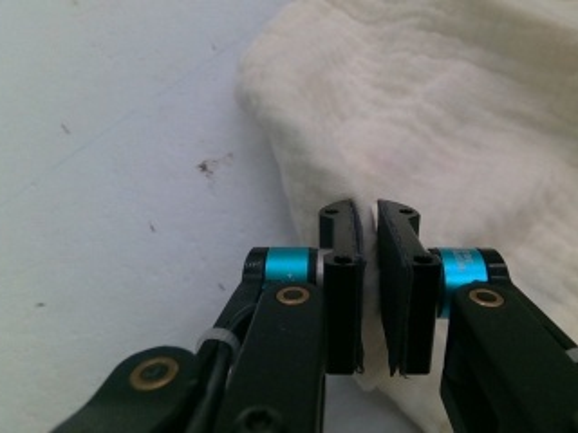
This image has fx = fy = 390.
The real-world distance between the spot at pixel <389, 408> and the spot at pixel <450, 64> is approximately 0.129 m.
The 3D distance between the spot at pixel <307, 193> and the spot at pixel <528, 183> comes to 0.068 m.
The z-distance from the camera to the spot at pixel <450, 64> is 0.150 m.
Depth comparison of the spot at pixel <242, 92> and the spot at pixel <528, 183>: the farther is the spot at pixel <242, 92>.
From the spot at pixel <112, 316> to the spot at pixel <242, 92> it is 0.089 m.
